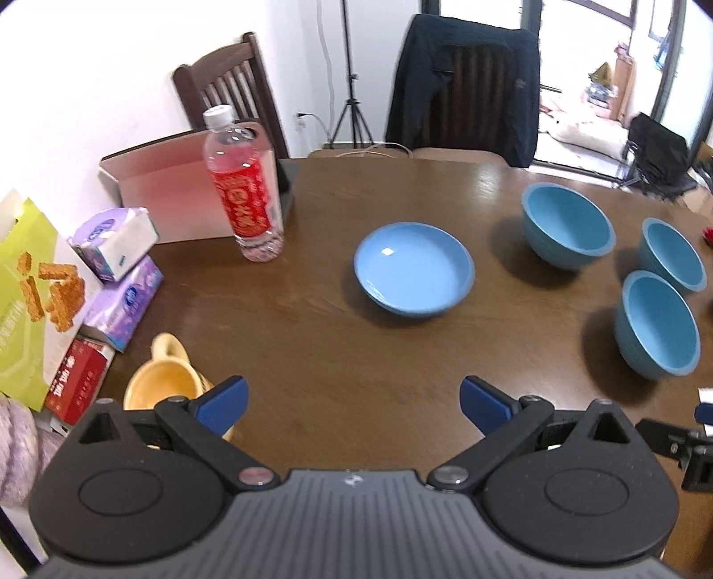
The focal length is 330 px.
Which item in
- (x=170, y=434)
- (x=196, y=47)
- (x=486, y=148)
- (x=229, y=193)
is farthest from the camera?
(x=486, y=148)

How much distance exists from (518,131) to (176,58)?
1.127 metres

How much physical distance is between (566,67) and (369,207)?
386.6cm

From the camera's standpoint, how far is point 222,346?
39.2 cm

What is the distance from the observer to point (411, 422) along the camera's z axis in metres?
0.325

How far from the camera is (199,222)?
19.43 inches

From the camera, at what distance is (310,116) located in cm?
148.7

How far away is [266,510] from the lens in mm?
49

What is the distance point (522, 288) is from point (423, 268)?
5.58 inches

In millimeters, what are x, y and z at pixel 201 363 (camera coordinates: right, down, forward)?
(-192, 80, 379)

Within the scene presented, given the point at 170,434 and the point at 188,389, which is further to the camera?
the point at 188,389

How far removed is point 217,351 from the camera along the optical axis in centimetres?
38.8

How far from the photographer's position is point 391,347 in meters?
0.379

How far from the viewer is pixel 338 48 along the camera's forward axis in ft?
4.197

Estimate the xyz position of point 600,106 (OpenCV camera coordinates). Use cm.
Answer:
(273.0, -213.6, 247.4)

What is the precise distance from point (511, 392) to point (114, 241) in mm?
517

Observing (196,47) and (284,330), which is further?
(196,47)

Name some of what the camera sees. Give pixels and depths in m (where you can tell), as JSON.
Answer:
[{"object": "snack box", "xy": [36, 294]}, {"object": "shallow blue plate", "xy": [413, 276], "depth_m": 0.430}, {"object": "open cardboard box", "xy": [165, 192], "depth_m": 0.465}, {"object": "water bottle", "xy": [245, 187]}, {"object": "brown wooden table", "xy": [339, 356], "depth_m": 0.375}, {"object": "yellow mug", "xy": [163, 383], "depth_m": 0.311}]
